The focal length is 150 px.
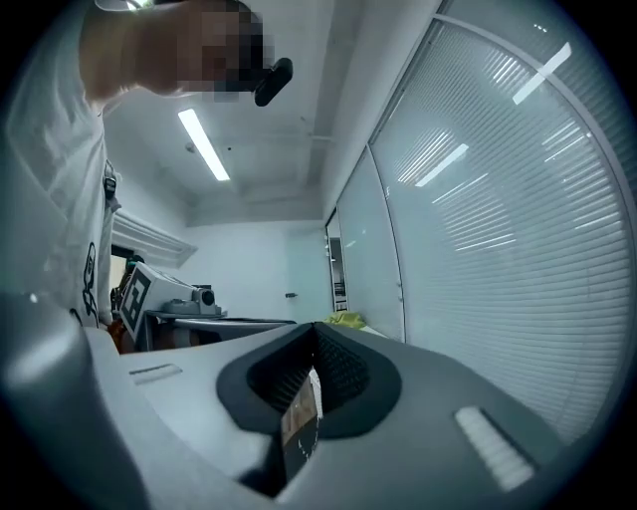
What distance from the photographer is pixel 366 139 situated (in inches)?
46.79

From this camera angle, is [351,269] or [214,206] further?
[214,206]

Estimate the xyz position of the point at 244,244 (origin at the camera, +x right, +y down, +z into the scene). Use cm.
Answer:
(-158.6, -16.3, 305.3)

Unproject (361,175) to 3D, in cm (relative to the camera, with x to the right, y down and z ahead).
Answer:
(46.1, -79.7, 143.6)

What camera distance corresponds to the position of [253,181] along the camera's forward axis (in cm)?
314.1

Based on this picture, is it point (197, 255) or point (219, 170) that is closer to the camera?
point (219, 170)

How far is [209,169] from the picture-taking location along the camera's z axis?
8.084 feet

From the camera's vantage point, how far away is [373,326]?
4.306 ft

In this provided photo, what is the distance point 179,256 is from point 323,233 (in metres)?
3.476

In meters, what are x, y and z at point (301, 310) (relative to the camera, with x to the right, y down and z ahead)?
(-0.341, 1.198, 2.957)

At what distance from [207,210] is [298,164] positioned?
95.07 inches

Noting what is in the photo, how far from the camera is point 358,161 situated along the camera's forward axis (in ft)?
4.769

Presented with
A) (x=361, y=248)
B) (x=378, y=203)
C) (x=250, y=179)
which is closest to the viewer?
(x=378, y=203)

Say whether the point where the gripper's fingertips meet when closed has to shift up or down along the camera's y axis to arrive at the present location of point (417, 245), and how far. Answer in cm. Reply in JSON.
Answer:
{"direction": "up", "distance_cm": 9.3}

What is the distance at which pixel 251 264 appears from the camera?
2999 mm

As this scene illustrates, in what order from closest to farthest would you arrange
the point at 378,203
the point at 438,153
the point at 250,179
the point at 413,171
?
1. the point at 438,153
2. the point at 413,171
3. the point at 378,203
4. the point at 250,179

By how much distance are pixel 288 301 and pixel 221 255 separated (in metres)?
1.767

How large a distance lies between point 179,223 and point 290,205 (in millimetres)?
2658

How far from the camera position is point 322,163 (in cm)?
289.6

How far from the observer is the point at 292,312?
115.34 inches

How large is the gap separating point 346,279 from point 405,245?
119.8 cm

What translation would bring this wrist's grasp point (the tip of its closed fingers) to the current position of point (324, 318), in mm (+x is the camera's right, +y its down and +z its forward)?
(160, 1333, 2876)

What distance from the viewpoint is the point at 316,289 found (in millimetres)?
3063

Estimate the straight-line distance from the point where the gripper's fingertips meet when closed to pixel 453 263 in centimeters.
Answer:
80.5

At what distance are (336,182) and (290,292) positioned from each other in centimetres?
223.7

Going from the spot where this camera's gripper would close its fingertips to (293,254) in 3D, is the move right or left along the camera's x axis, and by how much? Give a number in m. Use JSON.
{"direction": "left", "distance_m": 0.512}
